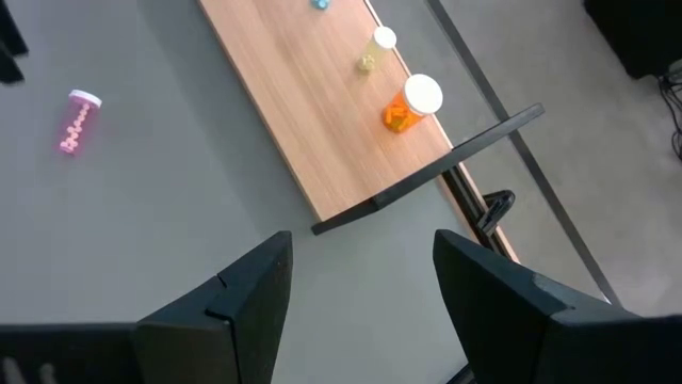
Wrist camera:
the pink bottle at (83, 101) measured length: 63 millimeters
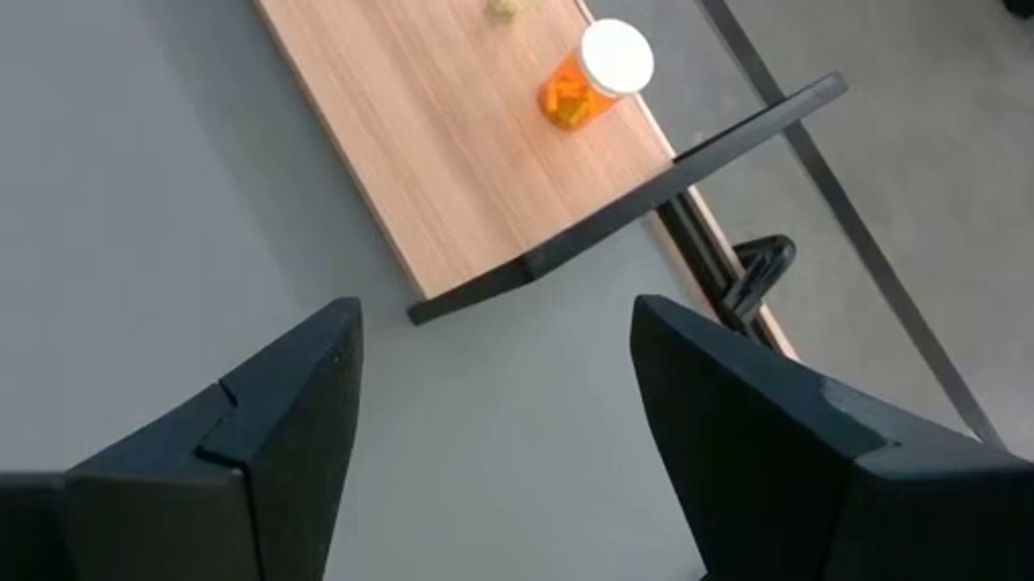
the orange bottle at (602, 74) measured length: 72 millimeters
